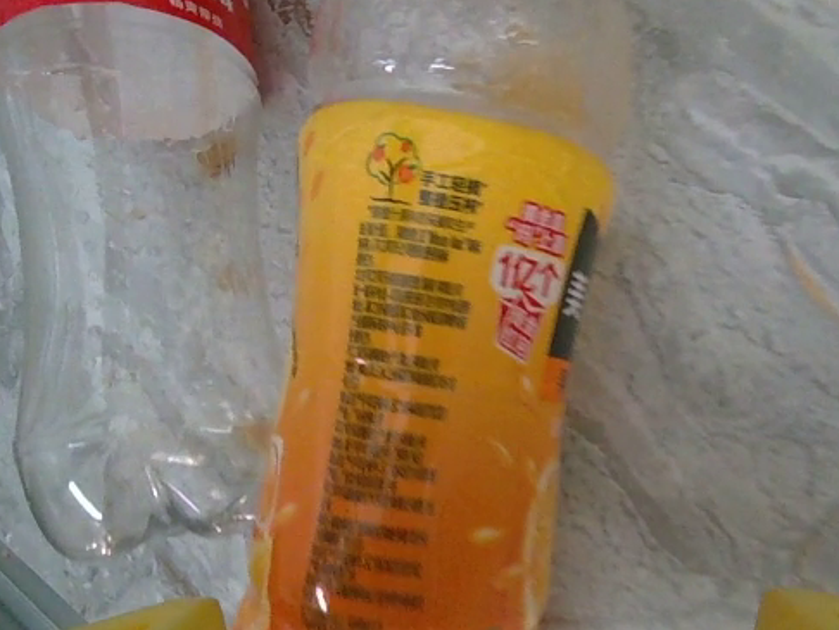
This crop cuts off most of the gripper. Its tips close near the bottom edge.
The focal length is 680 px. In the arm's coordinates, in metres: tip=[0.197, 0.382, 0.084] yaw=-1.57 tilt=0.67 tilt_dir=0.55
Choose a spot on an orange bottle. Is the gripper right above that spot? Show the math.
Orange bottle: pixel (430, 475)
Going straight down, the gripper lands at: (559, 583)
Gap right in the picture ≈ -0.014 m
Gap up in the picture ≈ 0.020 m
Picture right, in the arm's axes = (cos(yaw), sin(yaw)) = (cos(-1.57), sin(-1.57)) = (0.001, -1.000)
Picture up, in the arm's axes = (-sin(yaw), cos(yaw)) = (1.000, 0.001)
Move = gap right × picture right + gap up × picture up = -0.014 × (0.001, -1.000) + 0.020 × (1.000, 0.001) = (0.020, 0.014) m
New position = tip + move = (0.197, 0.382) + (0.020, 0.014) = (0.217, 0.396) m
Distance to move = √(0.020² + 0.014²) = 0.024 m
Lined up (within 0.02 m)? 0.024 ≥ 0.02, so no
